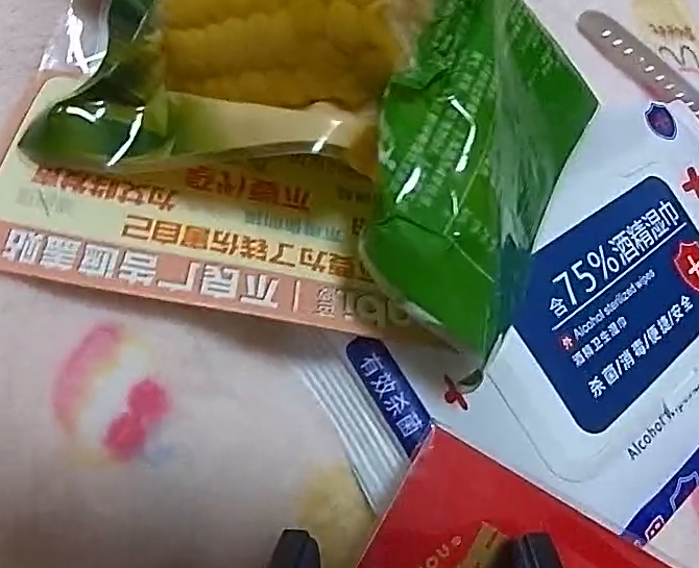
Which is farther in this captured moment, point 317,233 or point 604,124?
point 604,124

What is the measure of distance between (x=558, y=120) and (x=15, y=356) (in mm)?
131

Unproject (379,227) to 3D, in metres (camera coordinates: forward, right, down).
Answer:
(0.104, 0.005, -0.009)

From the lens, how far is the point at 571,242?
0.153m

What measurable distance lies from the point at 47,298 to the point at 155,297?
0.023 m

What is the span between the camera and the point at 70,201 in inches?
4.58

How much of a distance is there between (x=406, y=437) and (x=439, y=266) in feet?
0.129

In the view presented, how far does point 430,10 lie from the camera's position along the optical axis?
107 mm

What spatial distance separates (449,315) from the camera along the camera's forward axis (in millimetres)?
107

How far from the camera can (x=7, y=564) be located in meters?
0.097

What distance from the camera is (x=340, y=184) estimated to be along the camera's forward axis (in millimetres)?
135

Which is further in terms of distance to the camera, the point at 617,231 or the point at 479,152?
the point at 617,231

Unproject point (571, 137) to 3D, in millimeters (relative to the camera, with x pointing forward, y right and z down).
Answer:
(155, 56, -39)

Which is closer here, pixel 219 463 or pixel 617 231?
pixel 219 463

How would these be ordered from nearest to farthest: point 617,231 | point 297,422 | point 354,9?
point 354,9 < point 297,422 < point 617,231

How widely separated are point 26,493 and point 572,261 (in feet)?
0.430

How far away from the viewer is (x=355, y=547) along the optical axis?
12.3 centimetres

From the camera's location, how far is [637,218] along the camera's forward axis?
6.45 inches

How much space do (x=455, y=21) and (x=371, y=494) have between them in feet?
0.311

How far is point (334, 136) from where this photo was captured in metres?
0.105

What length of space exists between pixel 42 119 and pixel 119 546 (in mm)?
83

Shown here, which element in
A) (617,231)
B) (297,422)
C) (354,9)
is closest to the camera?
(354,9)

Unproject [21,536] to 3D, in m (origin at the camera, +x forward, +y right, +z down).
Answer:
(0.099, -0.061, 0.043)
